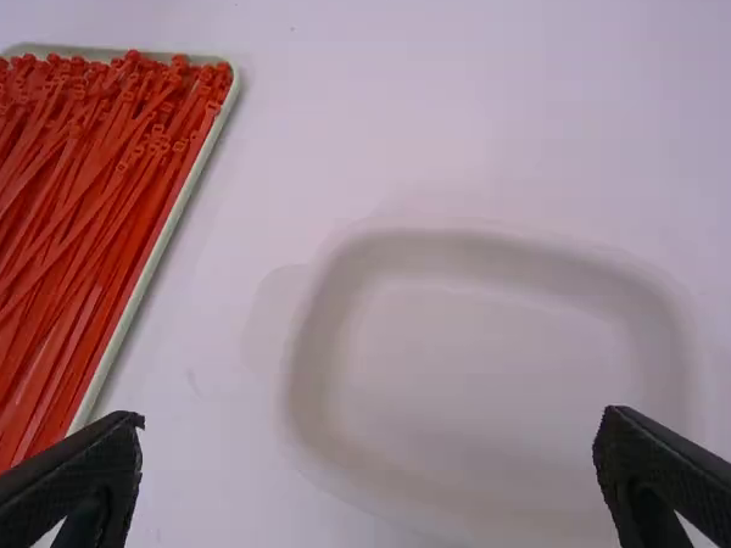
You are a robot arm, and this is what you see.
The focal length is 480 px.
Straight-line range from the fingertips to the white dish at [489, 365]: 17.7 centimeters.
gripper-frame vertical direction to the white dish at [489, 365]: Down.
